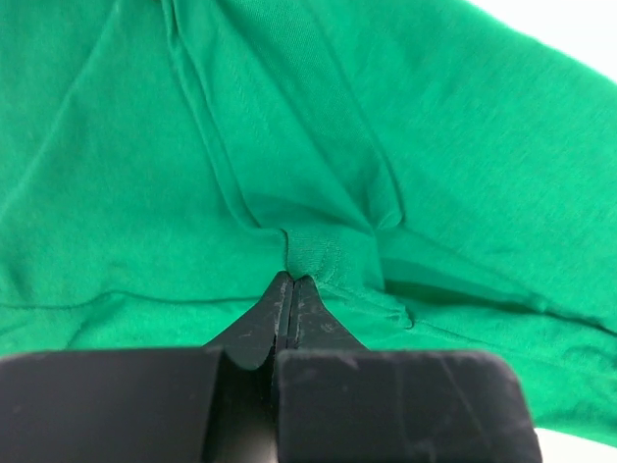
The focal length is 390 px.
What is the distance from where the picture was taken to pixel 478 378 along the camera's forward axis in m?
0.032

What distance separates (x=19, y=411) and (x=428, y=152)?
0.553 ft

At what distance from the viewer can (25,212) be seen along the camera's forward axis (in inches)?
6.28

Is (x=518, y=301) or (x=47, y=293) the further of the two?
(x=518, y=301)

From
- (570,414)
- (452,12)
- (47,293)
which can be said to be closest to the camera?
(452,12)

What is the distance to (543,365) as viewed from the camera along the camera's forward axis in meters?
0.230

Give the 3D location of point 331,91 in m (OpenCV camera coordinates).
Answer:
(0.009, -0.057, 0.158)

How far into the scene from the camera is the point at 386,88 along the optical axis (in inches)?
6.33

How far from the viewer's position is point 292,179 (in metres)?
0.174

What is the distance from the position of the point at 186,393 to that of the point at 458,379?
2.5 cm

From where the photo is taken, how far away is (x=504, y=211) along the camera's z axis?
0.187 meters

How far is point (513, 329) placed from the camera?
8.40 inches

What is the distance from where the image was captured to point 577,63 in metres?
0.159

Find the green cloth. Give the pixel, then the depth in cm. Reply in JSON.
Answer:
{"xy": [437, 144], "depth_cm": 17.1}

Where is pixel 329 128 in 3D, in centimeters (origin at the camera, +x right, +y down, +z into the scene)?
(0.9, -4.4, 16.6)

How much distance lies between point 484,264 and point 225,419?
0.595ft

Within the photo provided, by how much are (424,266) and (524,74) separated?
99mm

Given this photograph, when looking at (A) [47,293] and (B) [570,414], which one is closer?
(A) [47,293]
